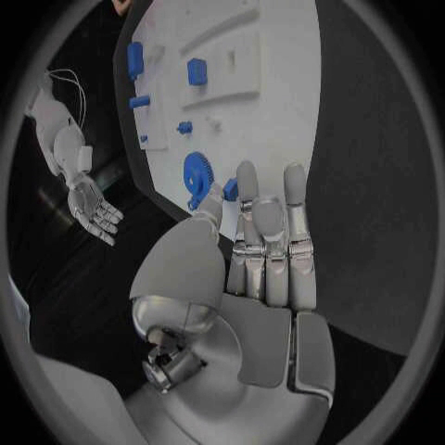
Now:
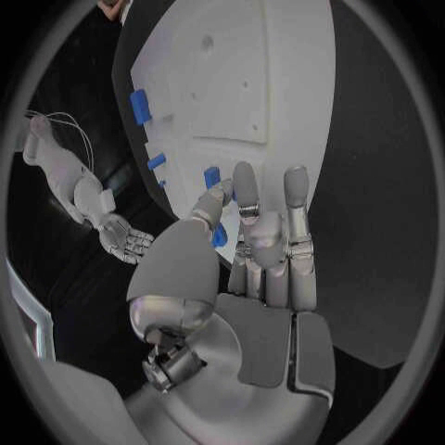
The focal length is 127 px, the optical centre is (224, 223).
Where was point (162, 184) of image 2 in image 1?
[144, 138]
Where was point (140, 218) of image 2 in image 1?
[126, 218]
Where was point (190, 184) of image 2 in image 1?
[173, 122]
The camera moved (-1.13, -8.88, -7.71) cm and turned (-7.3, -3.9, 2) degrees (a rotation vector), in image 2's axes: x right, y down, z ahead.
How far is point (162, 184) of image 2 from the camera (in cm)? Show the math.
Same point in image 1: (144, 138)
Lens distortion: too large to triangulate
Depth ~ 28.3 cm
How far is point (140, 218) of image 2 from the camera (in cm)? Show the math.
Same point in image 1: (126, 218)
Lens distortion: too large to triangulate
Depth ~ 106.9 cm
